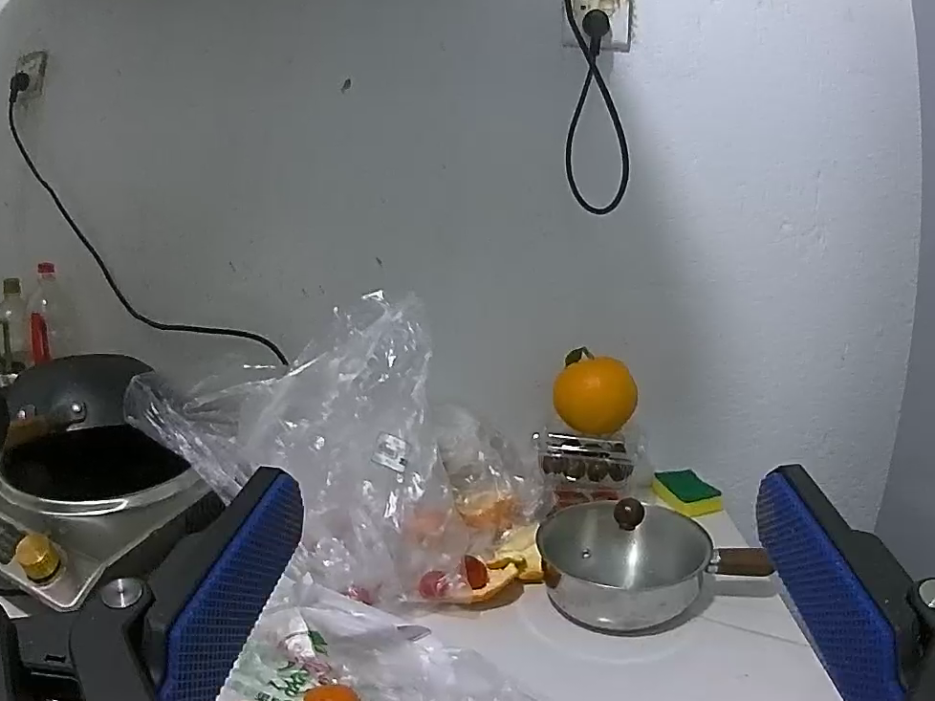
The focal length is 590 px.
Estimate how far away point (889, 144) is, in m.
0.730
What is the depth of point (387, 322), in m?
0.522
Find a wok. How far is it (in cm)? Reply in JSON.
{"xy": [79, 442], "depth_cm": 49.5}
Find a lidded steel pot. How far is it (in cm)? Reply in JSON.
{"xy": [629, 566], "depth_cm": 54.4}
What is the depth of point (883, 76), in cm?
71.9
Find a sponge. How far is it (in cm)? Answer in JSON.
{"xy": [686, 492], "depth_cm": 72.2}
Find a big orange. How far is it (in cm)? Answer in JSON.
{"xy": [596, 394], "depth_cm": 64.1}
